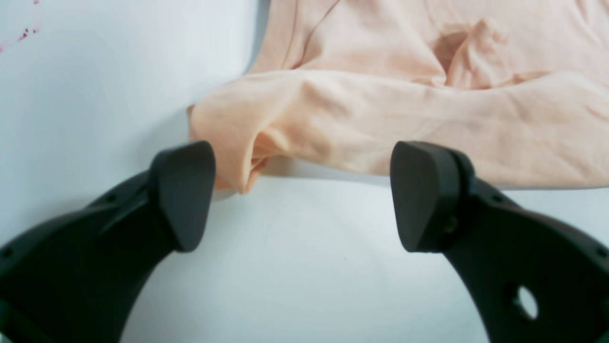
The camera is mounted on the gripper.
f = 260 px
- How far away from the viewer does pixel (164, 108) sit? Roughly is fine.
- Its depth is about 208 millimeters.
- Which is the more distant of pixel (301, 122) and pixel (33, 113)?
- pixel (33, 113)
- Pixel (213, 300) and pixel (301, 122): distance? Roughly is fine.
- Just about 152 millimeters.
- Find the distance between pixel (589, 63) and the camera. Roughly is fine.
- I'd say 212 millimeters.
